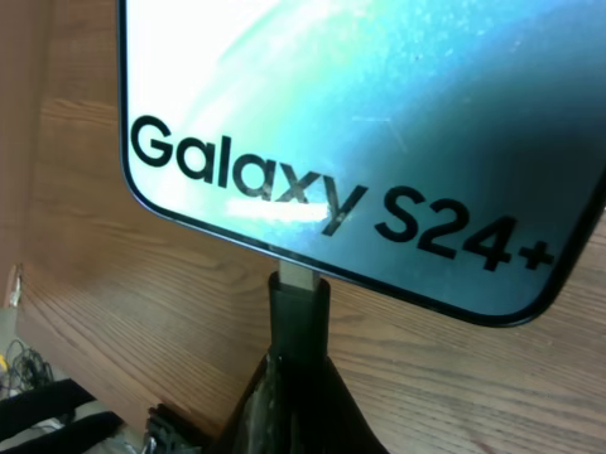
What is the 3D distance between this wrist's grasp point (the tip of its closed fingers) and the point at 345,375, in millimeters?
312

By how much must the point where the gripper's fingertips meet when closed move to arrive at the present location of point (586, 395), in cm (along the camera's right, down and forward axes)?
(19.9, 8.5, 18.9)

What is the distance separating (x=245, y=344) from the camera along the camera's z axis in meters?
0.45

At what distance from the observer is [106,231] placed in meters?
0.60

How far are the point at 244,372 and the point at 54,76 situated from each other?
58.6cm

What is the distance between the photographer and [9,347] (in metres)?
2.69

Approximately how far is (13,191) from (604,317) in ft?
2.74

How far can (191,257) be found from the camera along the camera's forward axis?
19.71 inches

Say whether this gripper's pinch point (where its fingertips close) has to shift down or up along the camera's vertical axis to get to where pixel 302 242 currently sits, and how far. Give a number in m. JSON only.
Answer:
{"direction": "up", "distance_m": 0.032}

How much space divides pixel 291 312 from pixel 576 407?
1.010ft

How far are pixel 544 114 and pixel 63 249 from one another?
747 mm

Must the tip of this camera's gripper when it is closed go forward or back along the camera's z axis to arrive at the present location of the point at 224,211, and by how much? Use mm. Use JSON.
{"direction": "back", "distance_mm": 36}

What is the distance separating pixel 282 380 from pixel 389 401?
0.32 metres

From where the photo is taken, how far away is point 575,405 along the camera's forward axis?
0.945 feet

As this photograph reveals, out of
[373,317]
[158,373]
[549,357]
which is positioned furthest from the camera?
[158,373]

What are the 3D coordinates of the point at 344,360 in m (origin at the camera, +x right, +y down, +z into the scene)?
(0.039, 0.126, 0.387)

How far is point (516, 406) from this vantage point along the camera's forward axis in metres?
0.31

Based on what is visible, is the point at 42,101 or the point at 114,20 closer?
the point at 114,20

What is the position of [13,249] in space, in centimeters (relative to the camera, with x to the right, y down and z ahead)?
(-51.2, 3.9, 72.5)

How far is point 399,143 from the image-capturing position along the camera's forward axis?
1.78 inches

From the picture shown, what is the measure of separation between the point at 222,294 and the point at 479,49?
457mm

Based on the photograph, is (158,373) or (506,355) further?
(158,373)

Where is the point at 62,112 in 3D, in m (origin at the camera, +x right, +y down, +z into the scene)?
(-0.393, -0.187, 0.669)

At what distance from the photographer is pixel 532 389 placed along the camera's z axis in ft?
0.99

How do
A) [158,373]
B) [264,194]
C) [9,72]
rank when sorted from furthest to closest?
[9,72]
[158,373]
[264,194]

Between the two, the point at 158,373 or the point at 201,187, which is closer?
the point at 201,187

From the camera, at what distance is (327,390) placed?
7.3cm
